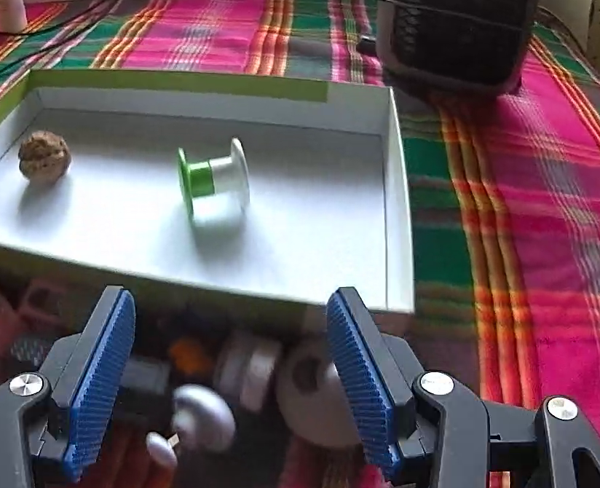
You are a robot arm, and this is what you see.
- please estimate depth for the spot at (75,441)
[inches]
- About 2.7 in.
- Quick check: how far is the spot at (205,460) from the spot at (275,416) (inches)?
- They're about 1.2 in apart.
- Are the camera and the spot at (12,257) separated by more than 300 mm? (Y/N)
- N.
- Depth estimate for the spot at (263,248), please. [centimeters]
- About 21.0 cm.
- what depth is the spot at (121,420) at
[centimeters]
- Its depth is about 13.7 cm.
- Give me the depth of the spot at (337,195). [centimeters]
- I'd estimate 23.4 cm.
